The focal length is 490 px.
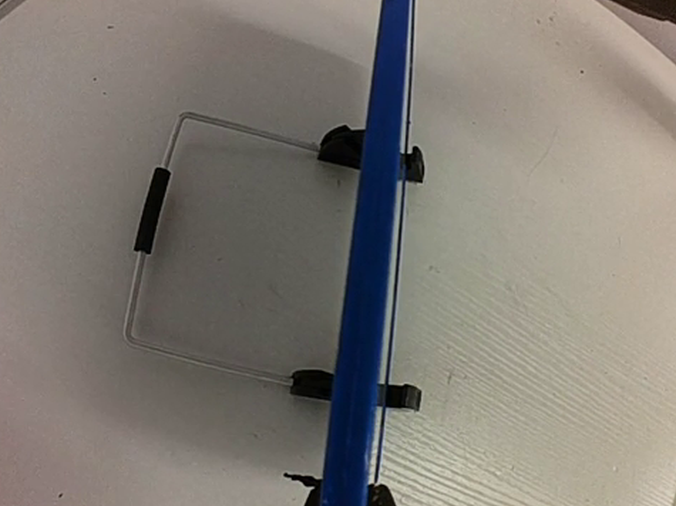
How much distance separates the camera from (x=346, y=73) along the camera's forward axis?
14.53 inches

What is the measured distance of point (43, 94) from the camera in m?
0.30

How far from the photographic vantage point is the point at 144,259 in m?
0.28

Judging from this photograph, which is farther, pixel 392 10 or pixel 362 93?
pixel 362 93

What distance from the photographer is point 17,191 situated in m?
0.27

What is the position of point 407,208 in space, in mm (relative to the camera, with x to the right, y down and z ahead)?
(48, -31, 332)

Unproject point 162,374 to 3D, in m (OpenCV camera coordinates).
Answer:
(-0.099, 0.068, 0.256)

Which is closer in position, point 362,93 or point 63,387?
point 63,387

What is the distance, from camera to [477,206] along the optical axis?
13.68 inches

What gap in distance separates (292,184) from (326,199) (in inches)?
0.99

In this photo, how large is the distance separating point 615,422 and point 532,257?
143 millimetres

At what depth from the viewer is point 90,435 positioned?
9.17 inches

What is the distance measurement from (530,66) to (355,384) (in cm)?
46.3

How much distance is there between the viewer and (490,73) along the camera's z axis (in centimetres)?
41.1

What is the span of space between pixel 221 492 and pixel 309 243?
0.16 meters

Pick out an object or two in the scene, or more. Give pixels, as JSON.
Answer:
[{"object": "clear wire stand", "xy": [160, 211]}]

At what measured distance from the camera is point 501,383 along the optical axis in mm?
298
